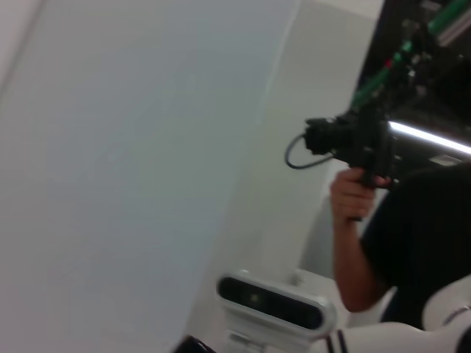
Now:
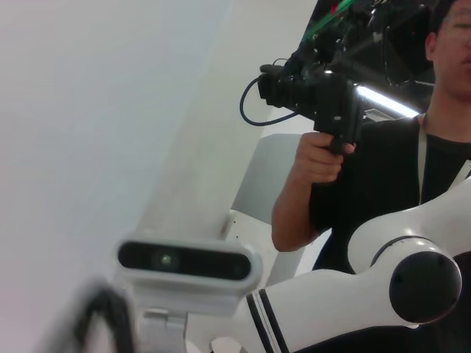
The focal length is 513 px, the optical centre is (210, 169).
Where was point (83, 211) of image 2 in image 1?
[152, 274]
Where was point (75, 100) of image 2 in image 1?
[140, 176]
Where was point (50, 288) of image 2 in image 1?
[127, 347]
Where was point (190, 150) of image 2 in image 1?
[252, 212]
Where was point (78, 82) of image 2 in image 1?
[141, 161]
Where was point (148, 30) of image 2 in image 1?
[199, 110]
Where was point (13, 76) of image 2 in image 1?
[88, 160]
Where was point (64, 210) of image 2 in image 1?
[136, 274]
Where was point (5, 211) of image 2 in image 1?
[86, 278]
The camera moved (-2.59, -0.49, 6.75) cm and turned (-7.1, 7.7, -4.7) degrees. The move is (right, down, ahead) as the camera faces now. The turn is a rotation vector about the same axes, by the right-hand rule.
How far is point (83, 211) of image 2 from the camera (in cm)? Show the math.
In image 1: (152, 274)
Lens distortion: small
With the camera's turn undone = (152, 274) rotated by (7.1, -7.7, 4.7) degrees = (76, 203)
Parallax in y = 203 − 211 = -8 px, too small to triangulate
Depth ≈ 65.3 cm
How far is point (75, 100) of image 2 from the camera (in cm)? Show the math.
In image 1: (140, 176)
Lens distortion: small
With the camera's turn undone = (140, 176) rotated by (7.1, -7.7, 4.7) degrees = (70, 103)
Parallax in x = 70 − 75 = -5 px, too small to triangulate
Depth ≈ 65.6 cm
